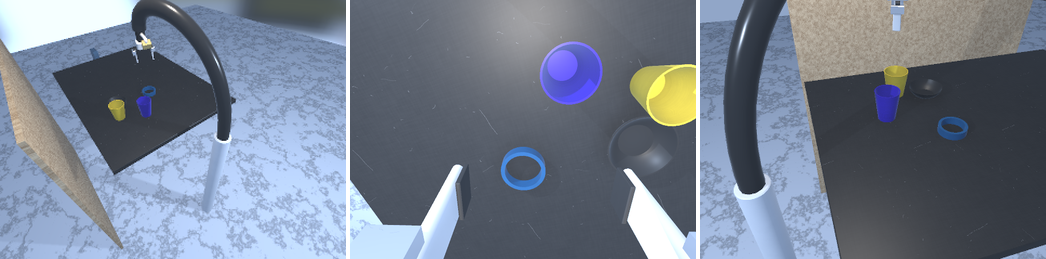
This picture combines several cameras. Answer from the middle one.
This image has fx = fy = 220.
depth margin the point at (556,243) over the point at (400,3) - 0.19 metres
depth margin the point at (682,202) over the point at (547,64) - 0.10 metres
depth margin the point at (624,165) over the point at (558,53) - 0.06 metres
sensor-to-cup @ (571,73) distance - 0.40 metres
line length the cup @ (571,73) to the point at (547,64) - 0.05 metres
the point at (351,100) camera distance - 0.44 metres
